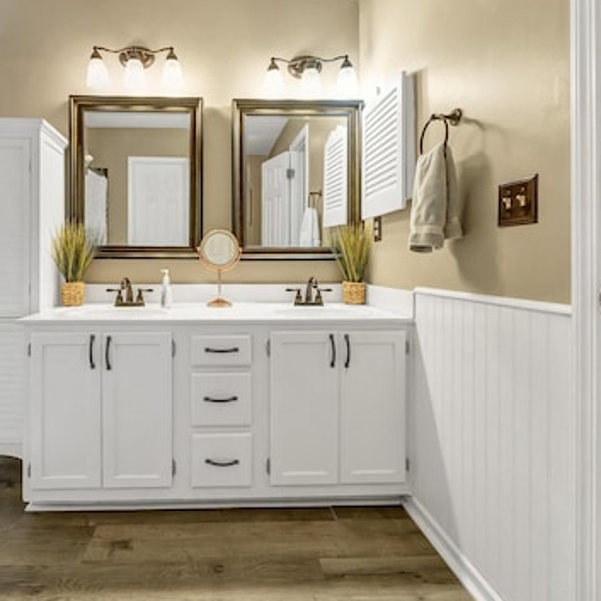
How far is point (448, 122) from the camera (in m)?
2.029
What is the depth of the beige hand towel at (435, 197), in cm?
188.5
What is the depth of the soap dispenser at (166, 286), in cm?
292.0
